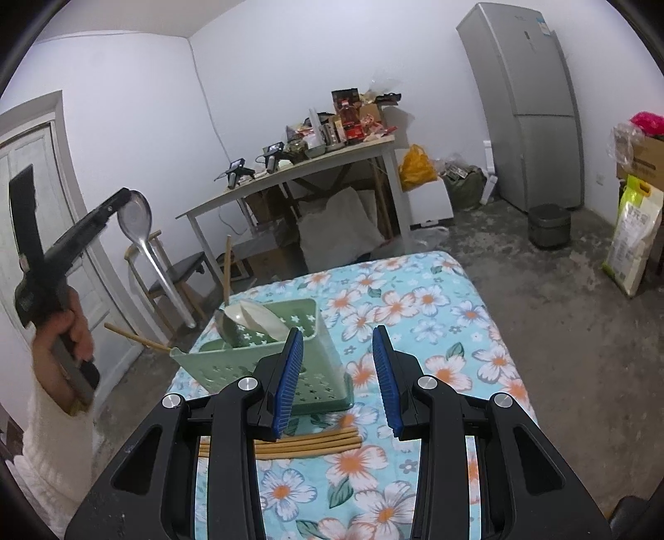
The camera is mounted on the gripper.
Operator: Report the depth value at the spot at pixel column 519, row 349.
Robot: 28.8 in
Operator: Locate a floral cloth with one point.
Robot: column 415, row 312
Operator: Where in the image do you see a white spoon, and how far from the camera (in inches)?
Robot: column 258, row 318, 9.5 in
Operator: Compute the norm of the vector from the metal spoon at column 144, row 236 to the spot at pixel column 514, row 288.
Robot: 50.9 in
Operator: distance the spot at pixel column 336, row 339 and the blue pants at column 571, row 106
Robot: No blue pants in view, so I can't say.
